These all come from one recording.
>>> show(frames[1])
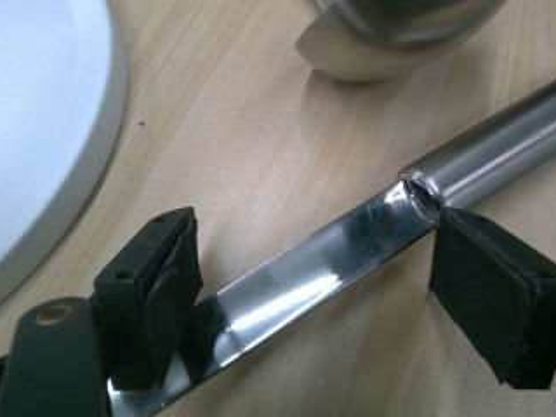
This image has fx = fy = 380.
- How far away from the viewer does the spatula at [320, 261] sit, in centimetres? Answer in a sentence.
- The spatula at [320, 261] sits 9.8 centimetres from the camera.
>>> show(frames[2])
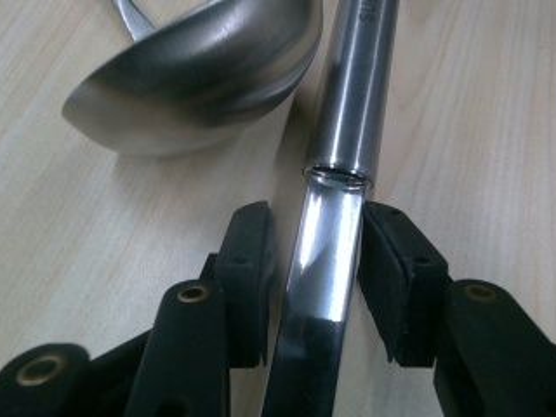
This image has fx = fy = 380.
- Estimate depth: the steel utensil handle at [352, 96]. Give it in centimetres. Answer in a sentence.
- The z-distance from the camera to the steel utensil handle at [352, 96] is 9.1 centimetres.
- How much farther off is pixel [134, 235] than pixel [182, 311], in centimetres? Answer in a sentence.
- Relative to pixel [182, 311], pixel [134, 235] is further back by 4.5 centimetres.
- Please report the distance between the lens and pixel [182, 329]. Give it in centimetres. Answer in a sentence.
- The distance between the lens and pixel [182, 329] is 6.0 centimetres.
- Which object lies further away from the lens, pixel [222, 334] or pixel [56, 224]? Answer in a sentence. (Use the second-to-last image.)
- In terms of distance to the camera, between pixel [222, 334] and pixel [56, 224] the larger belongs to pixel [56, 224].
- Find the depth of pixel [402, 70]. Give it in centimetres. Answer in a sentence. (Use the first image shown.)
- Looking through the camera, pixel [402, 70] is about 11.3 centimetres away.
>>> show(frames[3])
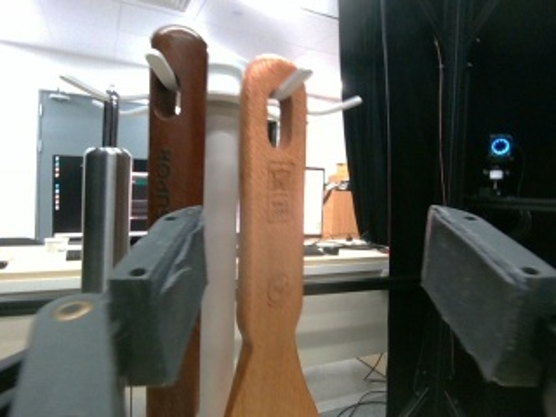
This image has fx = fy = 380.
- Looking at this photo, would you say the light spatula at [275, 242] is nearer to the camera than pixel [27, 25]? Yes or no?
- yes
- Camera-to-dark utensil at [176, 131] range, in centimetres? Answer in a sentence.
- The camera is separated from the dark utensil at [176, 131] by 11.3 centimetres.
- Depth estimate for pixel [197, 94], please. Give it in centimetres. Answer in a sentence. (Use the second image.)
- In camera coordinates, pixel [197, 94] has a depth of 7.5 centimetres.
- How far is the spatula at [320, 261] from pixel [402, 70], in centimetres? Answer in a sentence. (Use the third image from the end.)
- As the crow flies, the spatula at [320, 261] to pixel [402, 70] is 6.3 centimetres.
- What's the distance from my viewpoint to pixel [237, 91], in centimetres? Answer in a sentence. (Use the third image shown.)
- The picture puts pixel [237, 91] at a depth of 14.9 centimetres.
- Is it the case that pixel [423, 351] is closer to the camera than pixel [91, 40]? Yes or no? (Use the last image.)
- yes
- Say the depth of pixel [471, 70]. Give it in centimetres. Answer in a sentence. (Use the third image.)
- The camera is separated from pixel [471, 70] by 137.6 centimetres.
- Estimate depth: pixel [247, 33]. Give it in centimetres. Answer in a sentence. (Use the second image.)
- The camera is separated from pixel [247, 33] by 7.2 centimetres.
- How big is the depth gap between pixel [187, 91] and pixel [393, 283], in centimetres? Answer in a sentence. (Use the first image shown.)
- Depth-wise, pixel [187, 91] exceeds pixel [393, 283] by 2.8 centimetres.
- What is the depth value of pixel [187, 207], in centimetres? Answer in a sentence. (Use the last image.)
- Judging by eye, pixel [187, 207] is 10.2 centimetres from the camera.
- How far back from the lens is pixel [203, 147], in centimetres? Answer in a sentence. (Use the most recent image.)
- The camera depth at pixel [203, 147] is 11.9 centimetres.
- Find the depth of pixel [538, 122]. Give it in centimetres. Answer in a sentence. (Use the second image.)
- Seen from the camera, pixel [538, 122] lies at a depth of 13.9 centimetres.
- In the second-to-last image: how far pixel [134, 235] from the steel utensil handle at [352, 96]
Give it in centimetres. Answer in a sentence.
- The direct distance between pixel [134, 235] and the steel utensil handle at [352, 96] works out to 7.1 centimetres.
